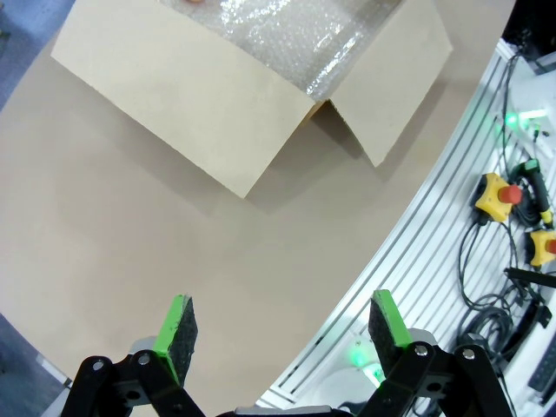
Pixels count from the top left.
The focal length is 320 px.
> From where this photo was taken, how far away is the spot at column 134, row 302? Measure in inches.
14.9 inches.
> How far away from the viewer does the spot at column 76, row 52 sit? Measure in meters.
0.302 meters.
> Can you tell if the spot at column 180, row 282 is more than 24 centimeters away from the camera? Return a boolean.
True
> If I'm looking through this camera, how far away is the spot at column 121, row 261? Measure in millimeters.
375 millimeters.
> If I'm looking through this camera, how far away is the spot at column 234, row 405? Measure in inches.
15.6 inches.
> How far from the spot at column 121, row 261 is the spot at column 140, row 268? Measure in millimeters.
29 millimeters.
